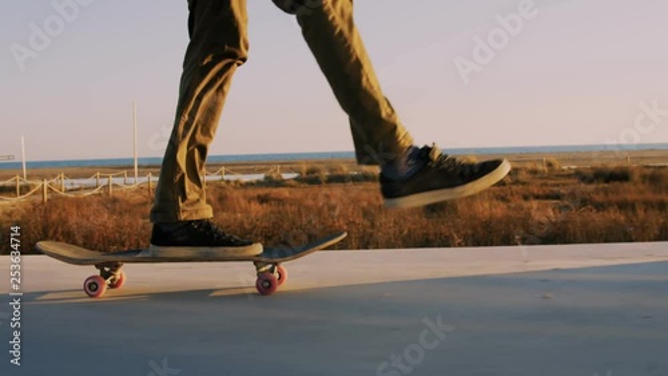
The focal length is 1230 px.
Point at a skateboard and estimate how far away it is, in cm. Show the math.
Position in the image: (136, 256)
Endpoints: (40, 250), (345, 234)
Apparent size = √((345 − 40)² + (250 − 234)²) = 305 px
Actual size ≈ 76.9 cm
Depth = focal length × actual size / apparent size = 1230 × 76.9 / 305 = 310.1 cm
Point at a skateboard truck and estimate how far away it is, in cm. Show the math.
Position in the image: (104, 278)
Endpoints: (86, 292), (122, 265)
Apparent size = √((122 − 86)² + (292 − 265)²) = 45 px
Actual size ≈ 11.3 cm
Depth = focal length × actual size / apparent size = 1230 × 11.3 / 45 = 308.9 cm
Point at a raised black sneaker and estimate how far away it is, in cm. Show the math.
Position in the image: (441, 179)
Endpoints: (381, 190), (509, 166)
Apparent size = √((509 − 381)² + (190 − 166)²) = 130 px
Actual size ≈ 30.3 cm
Depth = focal length × actual size / apparent size = 1230 × 30.3 / 130 = 286.7 cm
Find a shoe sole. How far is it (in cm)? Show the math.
Position in the image: (450, 192)
Endpoints: (385, 206), (509, 171)
Apparent size = √((509 − 385)² + (206 − 171)²) = 129 px
Actual size ≈ 29.8 cm
Depth = focal length × actual size / apparent size = 1230 × 29.8 / 129 = 284.1 cm
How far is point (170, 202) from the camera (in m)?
2.98
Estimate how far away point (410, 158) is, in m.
2.87
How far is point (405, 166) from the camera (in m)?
2.86
